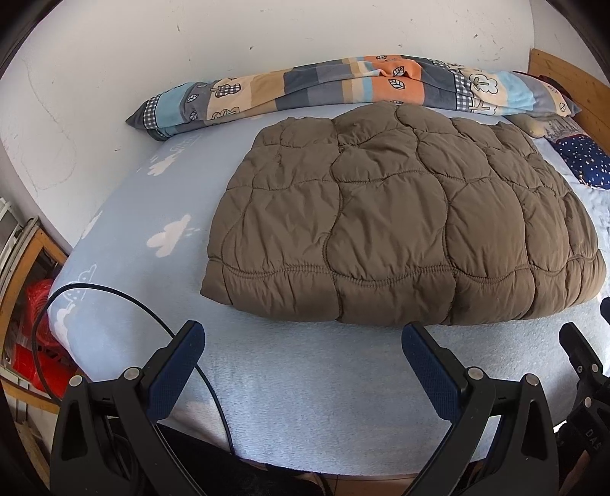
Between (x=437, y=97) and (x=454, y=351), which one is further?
(x=437, y=97)

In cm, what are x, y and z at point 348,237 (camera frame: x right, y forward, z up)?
(3.5, 18.2, 1.4)

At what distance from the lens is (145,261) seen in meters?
0.34

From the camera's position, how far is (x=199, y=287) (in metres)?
0.28

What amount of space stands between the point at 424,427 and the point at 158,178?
0.74 meters

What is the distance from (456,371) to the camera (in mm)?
63

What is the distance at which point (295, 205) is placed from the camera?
0.704 ft

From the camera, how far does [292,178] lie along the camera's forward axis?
24.1 cm

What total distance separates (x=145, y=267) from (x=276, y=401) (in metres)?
0.30

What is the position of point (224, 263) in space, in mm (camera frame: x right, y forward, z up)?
(-73, 205, -7)

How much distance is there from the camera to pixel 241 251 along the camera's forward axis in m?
0.20

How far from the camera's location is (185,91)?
2.063ft

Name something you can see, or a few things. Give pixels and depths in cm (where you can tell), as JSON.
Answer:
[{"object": "light blue bed sheet", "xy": [305, 382], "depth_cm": 19.8}, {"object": "black cable", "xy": [125, 295]}, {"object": "large brown quilted jacket", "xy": [400, 214], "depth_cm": 17.6}]

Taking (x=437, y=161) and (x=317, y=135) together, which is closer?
(x=437, y=161)

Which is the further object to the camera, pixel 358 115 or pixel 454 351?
pixel 358 115

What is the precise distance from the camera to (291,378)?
7.95 inches

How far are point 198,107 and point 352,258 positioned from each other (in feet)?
2.62

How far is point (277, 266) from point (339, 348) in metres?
0.10
